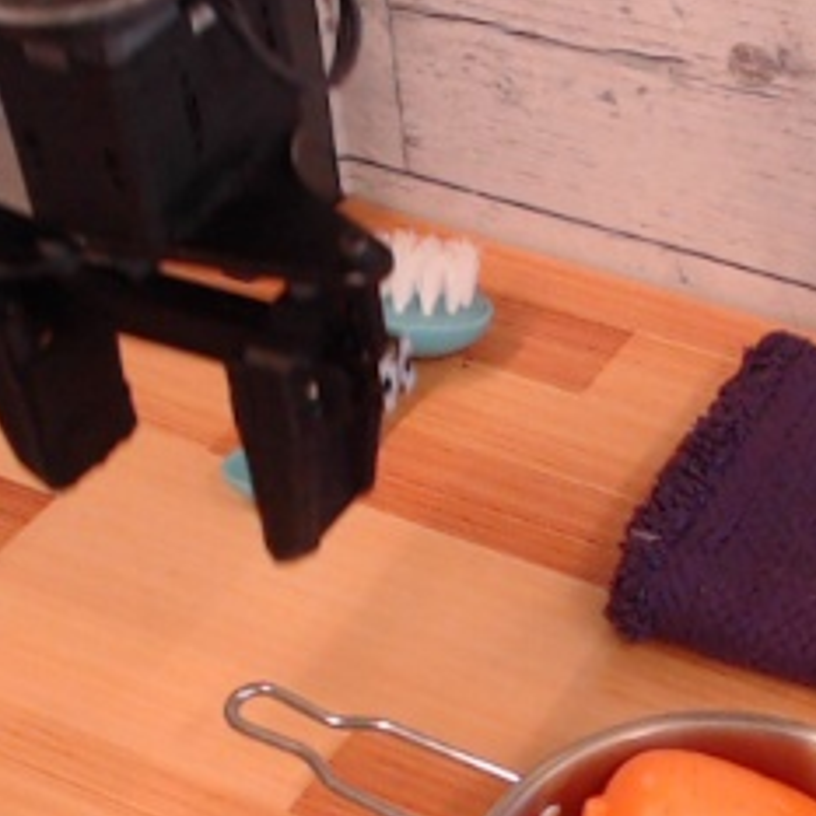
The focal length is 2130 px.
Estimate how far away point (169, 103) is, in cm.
35.7
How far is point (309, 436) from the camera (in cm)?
37.6
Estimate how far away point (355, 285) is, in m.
0.36
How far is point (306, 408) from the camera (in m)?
0.37
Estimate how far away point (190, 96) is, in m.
0.36
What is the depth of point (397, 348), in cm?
37.6
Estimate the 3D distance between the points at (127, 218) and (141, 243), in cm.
0.5
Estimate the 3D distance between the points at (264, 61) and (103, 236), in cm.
4.3
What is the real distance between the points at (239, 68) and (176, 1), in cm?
3.0
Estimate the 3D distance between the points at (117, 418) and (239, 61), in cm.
9.3
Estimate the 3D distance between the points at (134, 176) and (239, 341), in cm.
3.6
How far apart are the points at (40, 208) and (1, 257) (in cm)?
2.9
